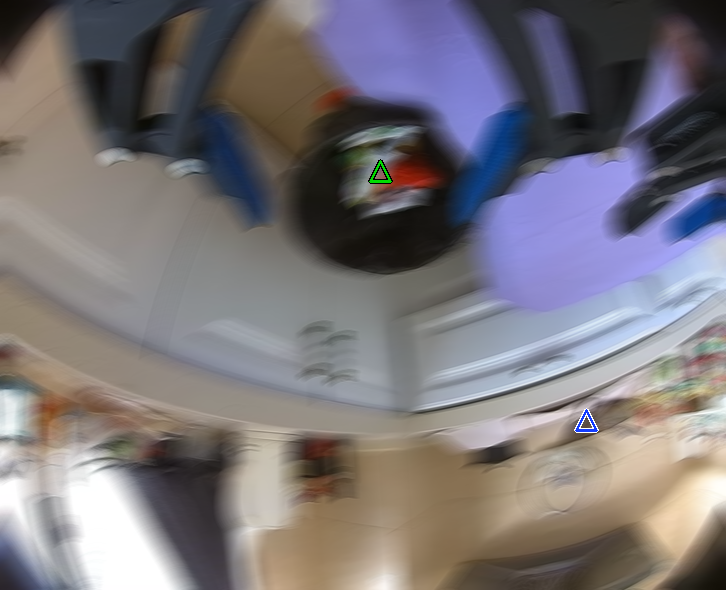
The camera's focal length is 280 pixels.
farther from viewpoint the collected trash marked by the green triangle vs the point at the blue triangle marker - the point at the blue triangle marker
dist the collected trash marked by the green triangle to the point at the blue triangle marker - 95.9 centimeters
